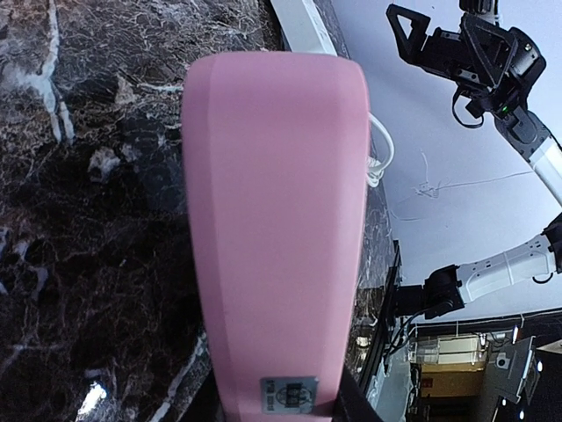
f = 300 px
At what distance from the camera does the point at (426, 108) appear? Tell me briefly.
61.2 cm.
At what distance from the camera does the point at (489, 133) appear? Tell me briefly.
56.3 cm.
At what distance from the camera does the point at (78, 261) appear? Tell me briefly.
9.3 cm.
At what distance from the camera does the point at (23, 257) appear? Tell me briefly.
7.5 cm.
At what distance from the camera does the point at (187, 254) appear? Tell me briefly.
14.2 cm.
